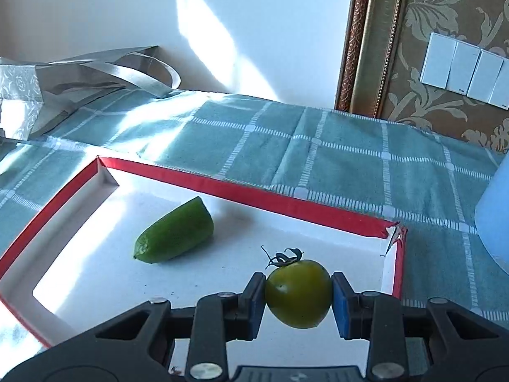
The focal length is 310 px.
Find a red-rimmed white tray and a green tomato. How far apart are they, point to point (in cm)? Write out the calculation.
Red-rimmed white tray: at (69, 274), depth ≈ 21.2 cm
Green tomato: at (299, 289), depth ≈ 12.9 cm
Gap across the image ≈ 20.2 cm
Depth gap = 21.2 − 12.9 = 8.3 cm
Straight-line distance = √(gap across the image² + depth gap²) = √(20.2² + 8.3²) = 21.8 cm
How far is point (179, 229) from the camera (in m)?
0.23
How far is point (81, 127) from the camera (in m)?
0.38
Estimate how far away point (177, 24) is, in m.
0.54
